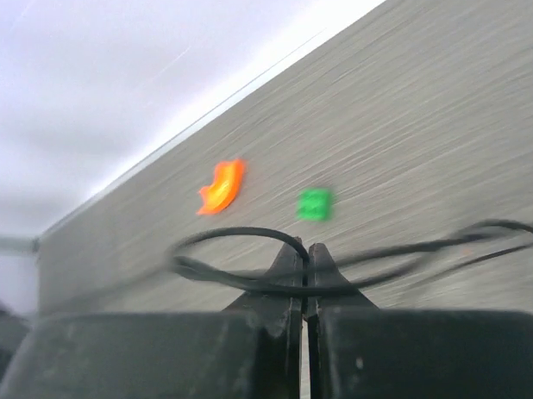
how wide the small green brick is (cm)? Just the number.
3.7
